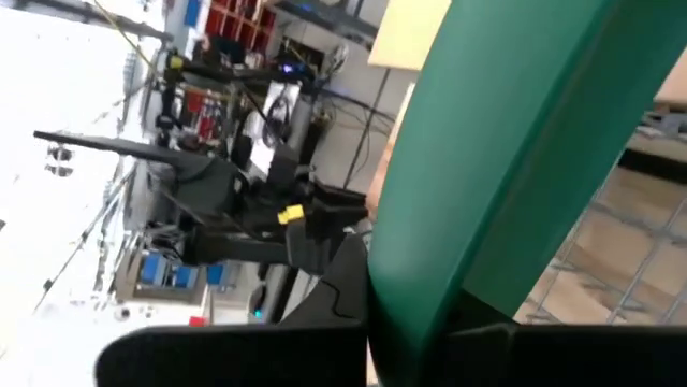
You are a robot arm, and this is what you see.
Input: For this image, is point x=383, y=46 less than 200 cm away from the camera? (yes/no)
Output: yes
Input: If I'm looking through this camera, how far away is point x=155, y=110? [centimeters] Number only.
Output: 109.5
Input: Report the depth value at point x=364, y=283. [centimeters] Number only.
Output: 7.4
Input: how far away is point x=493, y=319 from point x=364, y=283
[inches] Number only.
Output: 1.0
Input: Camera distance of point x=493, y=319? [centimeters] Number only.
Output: 6.0
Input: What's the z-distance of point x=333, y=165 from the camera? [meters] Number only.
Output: 3.055
